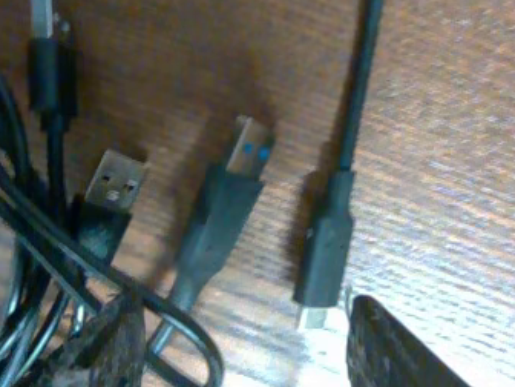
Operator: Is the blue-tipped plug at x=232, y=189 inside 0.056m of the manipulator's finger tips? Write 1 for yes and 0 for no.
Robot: 1
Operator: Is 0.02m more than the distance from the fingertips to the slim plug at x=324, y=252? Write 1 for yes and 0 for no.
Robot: 0
